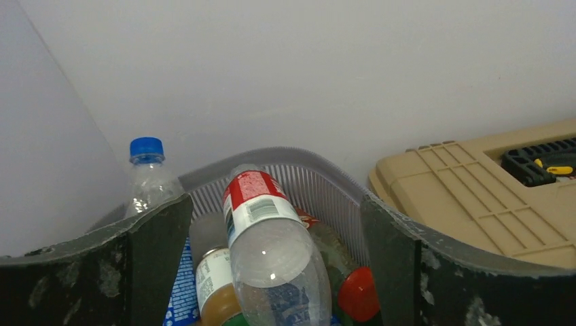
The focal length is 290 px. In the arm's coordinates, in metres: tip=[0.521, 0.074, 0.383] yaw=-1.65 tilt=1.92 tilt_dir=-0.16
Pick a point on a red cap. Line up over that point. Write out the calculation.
Red cap: pixel (358, 303)
Going straight down, the gripper lands at: (303, 294)
Error right in the picture ≈ 0.035 m
Error up in the picture ≈ 0.023 m (measured parallel to the ground, though from here the point appears below the landing spot)
Picture right, in the arm's axes = (cos(yaw), sin(yaw)) = (cos(-1.65), sin(-1.65)) = (-0.079, -0.997)
Picture up, in the arm's axes = (-sin(yaw), cos(yaw)) = (0.997, -0.079)
Move = error right * picture right + error up * picture up = 0.035 * (-0.079, -0.997) + 0.023 * (0.997, -0.079) = (0.020, -0.037) m
New position = tip + move = (0.521, 0.074) + (0.020, -0.037) = (0.541, 0.037) m
Length of the move = sqrt(0.020^2 + (-0.037)^2) = 0.042 m
Lined up to begin with (within 0.02 m)? 0.042 >= 0.02, so no
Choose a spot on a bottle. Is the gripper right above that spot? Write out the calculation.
Bottle: pixel (278, 269)
Going straight down, the gripper lands at: (303, 294)
Error right in the picture ≈ -0.013 m
Error up in the picture ≈ 0.011 m
Picture right, in the arm's axes = (cos(yaw), sin(yaw)) = (cos(-1.65), sin(-1.65)) = (-0.079, -0.997)
Picture up, in the arm's axes = (-sin(yaw), cos(yaw)) = (0.997, -0.079)
Move = error right * picture right + error up * picture up = -0.013 * (-0.079, -0.997) + 0.011 * (0.997, -0.079) = (0.012, 0.012) m
New position = tip + move = (0.521, 0.074) + (0.012, 0.012) = (0.533, 0.086) m
Length of the move = sqrt(0.012^2 + 0.012^2) = 0.017 m
Lined up (within 0.02 m)? 0.017 < 0.02, so yes
